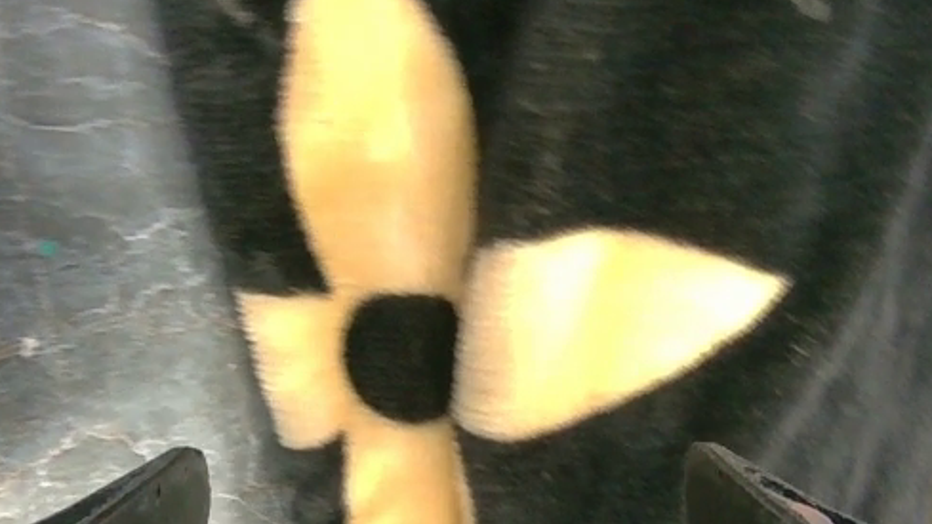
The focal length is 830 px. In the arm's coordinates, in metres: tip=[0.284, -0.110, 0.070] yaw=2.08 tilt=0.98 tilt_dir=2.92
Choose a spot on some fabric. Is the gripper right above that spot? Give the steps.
Fabric: pixel (639, 155)
Where the gripper would land: (299, 418)
Error right in the picture ≈ 0.041 m
Error up in the picture ≈ 0.055 m
Picture right, in the arm's axes = (cos(yaw), sin(yaw)) = (cos(2.08), sin(2.08)) = (-0.487, 0.873)
Picture up, in the arm's axes = (-sin(yaw), cos(yaw)) = (-0.873, -0.487)
Move = error right · picture right + error up · picture up = 0.041 · (-0.487, 0.873) + 0.055 · (-0.873, -0.487) = (-0.068, 0.009) m
New position = tip + move = (0.284, -0.110) + (-0.068, 0.009) = (0.216, -0.101) m
Distance to move = √((-0.068)² + 0.009²) = 0.069 m
Lined up (within 0.02 m)? 0.069 ≥ 0.02, so no
